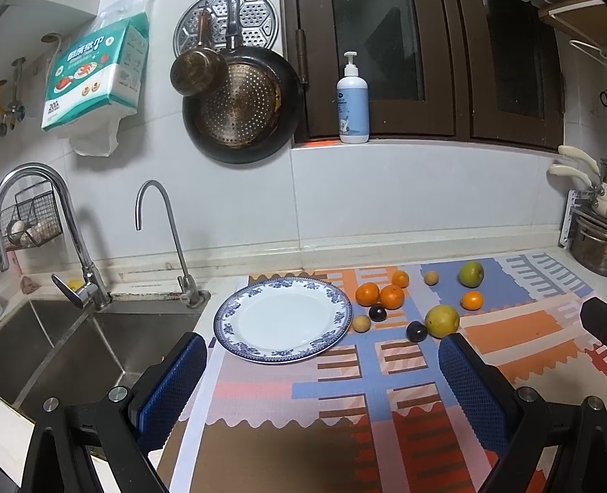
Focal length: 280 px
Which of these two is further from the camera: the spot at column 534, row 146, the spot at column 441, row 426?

spot at column 534, row 146

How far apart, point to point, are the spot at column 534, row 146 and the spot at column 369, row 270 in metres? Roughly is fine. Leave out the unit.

0.57

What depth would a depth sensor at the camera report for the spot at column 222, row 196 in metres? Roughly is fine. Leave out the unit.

0.54

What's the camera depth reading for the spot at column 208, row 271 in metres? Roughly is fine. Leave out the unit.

0.59

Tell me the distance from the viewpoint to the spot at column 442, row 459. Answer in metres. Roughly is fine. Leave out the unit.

0.19

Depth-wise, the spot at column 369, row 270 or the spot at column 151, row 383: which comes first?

spot at column 151, row 383

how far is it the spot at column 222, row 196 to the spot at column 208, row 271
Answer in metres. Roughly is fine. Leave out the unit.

0.17

